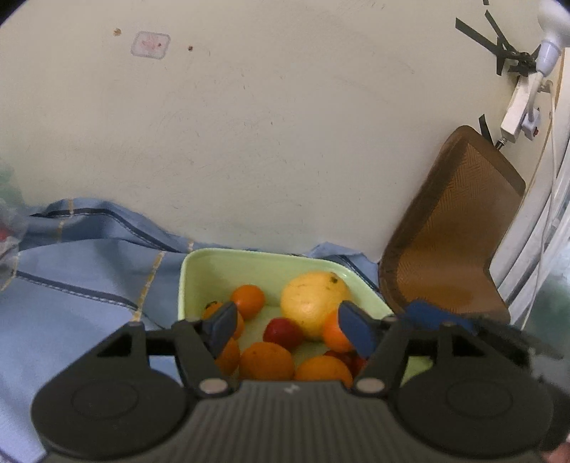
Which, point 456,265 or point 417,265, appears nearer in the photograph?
point 417,265

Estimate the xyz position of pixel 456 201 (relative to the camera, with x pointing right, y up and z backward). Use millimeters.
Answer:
(241, 63, -331)

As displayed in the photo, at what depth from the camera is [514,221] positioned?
46.7 cm

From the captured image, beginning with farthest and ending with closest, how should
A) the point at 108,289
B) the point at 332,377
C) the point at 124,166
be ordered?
the point at 124,166
the point at 108,289
the point at 332,377

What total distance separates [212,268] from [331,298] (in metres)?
0.10

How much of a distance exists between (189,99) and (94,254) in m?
0.17

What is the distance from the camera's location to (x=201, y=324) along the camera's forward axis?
0.11 m

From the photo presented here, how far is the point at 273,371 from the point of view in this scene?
0.491 feet

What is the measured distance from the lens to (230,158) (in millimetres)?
245

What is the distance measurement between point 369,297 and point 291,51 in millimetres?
244

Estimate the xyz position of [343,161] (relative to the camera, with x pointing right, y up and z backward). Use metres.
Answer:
(0.058, 0.092, -0.281)

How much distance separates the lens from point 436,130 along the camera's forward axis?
11.27 inches

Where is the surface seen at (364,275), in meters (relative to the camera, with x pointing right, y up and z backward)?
(0.100, -0.042, -0.355)

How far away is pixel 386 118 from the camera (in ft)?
0.86

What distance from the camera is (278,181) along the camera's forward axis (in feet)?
0.90

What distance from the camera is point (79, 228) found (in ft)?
0.66

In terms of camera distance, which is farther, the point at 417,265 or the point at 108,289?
the point at 417,265

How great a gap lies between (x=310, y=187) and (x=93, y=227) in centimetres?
23.7

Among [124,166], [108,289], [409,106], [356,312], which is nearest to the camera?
[356,312]

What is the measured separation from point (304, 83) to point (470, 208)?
315 millimetres

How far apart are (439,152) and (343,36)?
19.9cm

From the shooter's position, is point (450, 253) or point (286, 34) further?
point (450, 253)

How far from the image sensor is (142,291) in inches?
7.85
